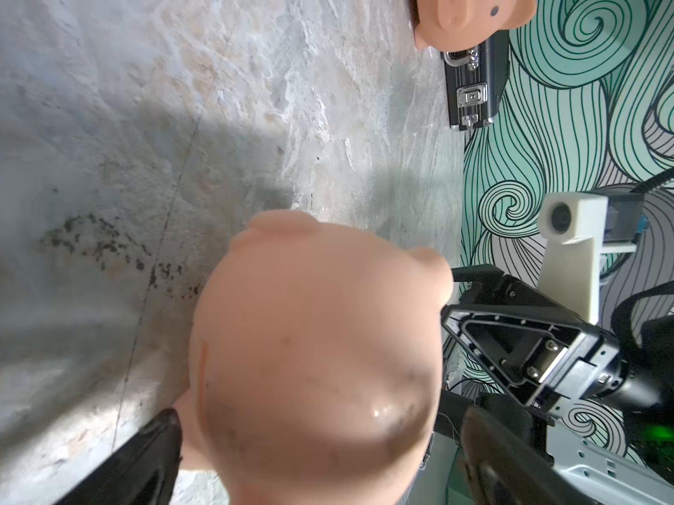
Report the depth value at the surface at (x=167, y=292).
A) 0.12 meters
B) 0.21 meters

A)

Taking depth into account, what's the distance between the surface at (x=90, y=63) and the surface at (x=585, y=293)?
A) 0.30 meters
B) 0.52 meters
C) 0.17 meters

A)

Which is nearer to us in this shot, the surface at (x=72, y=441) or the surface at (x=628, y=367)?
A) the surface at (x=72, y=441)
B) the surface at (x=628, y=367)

A)

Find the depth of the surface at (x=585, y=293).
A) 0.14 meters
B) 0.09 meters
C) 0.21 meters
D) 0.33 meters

C)

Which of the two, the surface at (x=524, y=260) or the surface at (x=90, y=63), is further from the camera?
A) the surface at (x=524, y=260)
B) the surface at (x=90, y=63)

A)

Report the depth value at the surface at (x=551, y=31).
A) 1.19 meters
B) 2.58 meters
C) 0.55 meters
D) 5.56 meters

C)

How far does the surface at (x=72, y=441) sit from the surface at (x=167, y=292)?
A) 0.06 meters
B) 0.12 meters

A)

